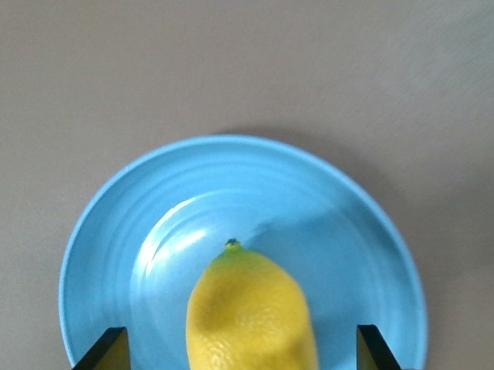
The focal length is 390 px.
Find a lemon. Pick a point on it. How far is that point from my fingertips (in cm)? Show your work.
Where the fingertips would meet: at (244, 331), depth ≈ 16.4 cm
Lemon: at (250, 338), depth ≈ 16.2 cm
Forward = object depth - fingertip depth = 16.2 - 16.4 = -0.2 cm
Right of the fingertips ≈ 0.3 cm
Down from the fingertips ≈ 0.2 cm
Total distance = √(forward² + right² + down²) = √((-0.2)² + 0.3² + 0.2²) = 0.4 cm
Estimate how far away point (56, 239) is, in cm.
24.7
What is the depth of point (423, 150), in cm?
20.1
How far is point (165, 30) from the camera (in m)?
0.217
